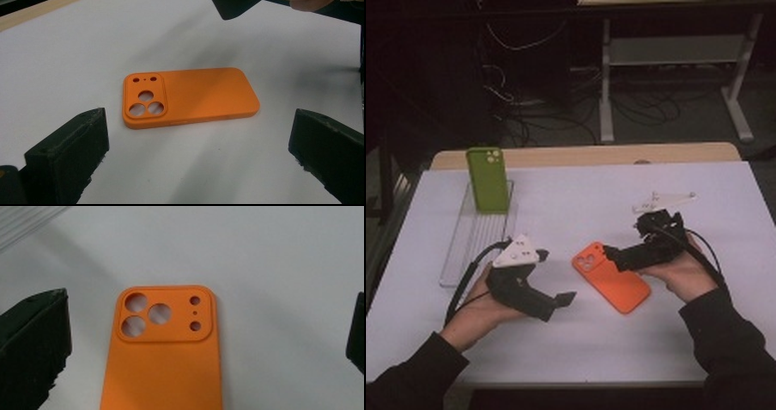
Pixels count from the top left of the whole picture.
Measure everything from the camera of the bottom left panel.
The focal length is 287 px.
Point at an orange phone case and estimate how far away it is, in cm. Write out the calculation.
Pixel: (164, 359)
Endpoints: (108, 359), (220, 359)
Apparent span = 220 - 108 = 112 px
True span: about 7.4 cm
Depth = focal length * true span / apparent span = 287 * 7.4 / 112 = 19.0 cm
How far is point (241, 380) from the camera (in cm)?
18.8
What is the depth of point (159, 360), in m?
0.187
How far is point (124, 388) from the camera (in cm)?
17.9
